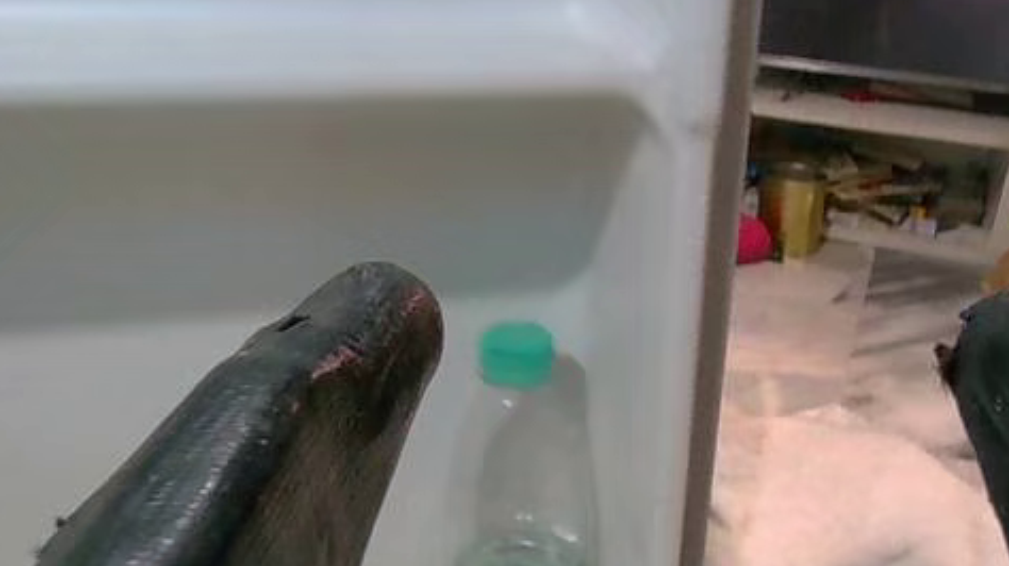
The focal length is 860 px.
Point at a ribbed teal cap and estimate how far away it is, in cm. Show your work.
Location: (514, 352)
Endpoints: (480, 355), (554, 355)
Apparent size = 554 − 480 = 74 px
Actual size ≈ 3.0 cm
Distance from the camera = focal length × actual size / apparent size = 860 × 3.0 / 74 = 34.9 cm
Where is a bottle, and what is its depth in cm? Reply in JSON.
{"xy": [522, 564], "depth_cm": 38.4}
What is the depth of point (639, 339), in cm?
33.4
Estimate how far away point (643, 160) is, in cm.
30.8
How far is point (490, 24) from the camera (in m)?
0.302
